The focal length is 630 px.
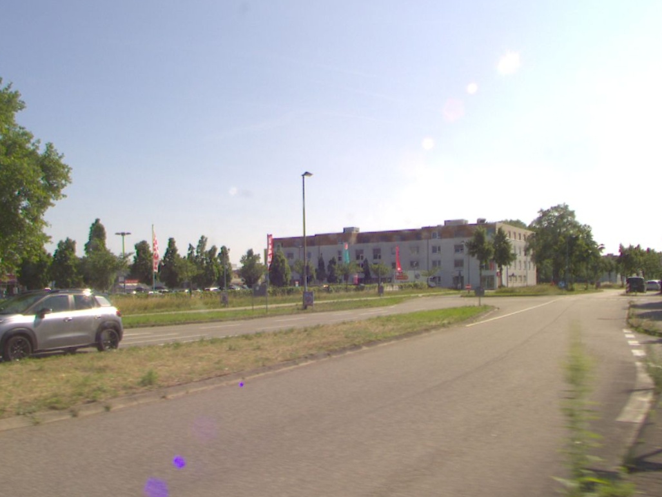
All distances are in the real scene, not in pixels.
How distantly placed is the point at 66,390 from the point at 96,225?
70452 millimetres

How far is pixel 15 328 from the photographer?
44.7 ft

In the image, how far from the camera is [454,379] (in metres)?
10.9

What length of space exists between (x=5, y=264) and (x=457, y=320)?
28670mm

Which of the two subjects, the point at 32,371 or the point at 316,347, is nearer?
the point at 32,371

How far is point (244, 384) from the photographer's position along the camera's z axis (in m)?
10.4

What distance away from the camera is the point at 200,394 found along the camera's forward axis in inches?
371

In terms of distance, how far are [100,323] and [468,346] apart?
31.4 feet

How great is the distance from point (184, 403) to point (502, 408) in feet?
14.2

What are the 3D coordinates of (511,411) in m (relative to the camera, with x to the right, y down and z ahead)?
(2.31, 2.02, 8.15)

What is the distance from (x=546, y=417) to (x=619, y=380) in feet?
12.5

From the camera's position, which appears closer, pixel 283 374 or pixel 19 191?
pixel 283 374

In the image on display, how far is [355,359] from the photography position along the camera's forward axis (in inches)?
544

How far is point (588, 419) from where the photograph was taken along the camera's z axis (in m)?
7.54

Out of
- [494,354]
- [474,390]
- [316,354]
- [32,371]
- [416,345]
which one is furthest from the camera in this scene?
[416,345]

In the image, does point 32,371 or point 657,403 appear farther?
point 32,371

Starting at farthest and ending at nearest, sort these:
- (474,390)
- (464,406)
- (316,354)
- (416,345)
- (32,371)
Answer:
(416,345) → (316,354) → (32,371) → (474,390) → (464,406)

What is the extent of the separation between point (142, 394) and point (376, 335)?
1072cm

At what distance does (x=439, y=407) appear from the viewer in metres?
8.27

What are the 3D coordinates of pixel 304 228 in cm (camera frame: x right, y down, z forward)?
(-178, -119, 4161)

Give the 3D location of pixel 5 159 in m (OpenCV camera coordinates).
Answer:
(-17.59, -4.59, 33.72)

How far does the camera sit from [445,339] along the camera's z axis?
62.6 ft

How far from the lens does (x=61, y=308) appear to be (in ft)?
49.7
